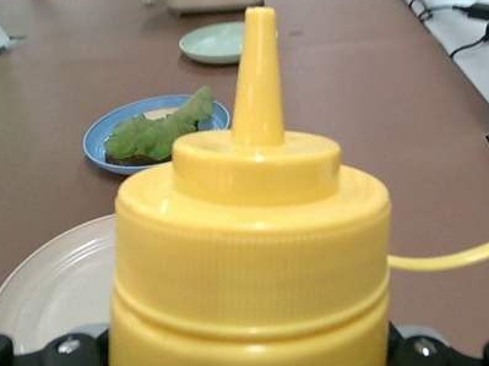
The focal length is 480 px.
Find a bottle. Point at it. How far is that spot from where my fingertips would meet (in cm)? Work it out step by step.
Where the fingertips would meet: at (266, 296), depth ≈ 16.4 cm
Bottle: at (253, 271), depth ≈ 7.6 cm
Forward = object depth − fingertip depth = 7.6 − 16.4 = -8.8 cm
Right of the fingertips ≈ 0.4 cm
Down from the fingertips ≈ -3.6 cm
Total distance = √(forward² + right² + down²) = √((-8.8)² + 0.4² + (-3.6)²) = 9.5 cm
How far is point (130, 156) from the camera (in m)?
0.595
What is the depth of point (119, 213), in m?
0.087
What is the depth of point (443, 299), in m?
0.412
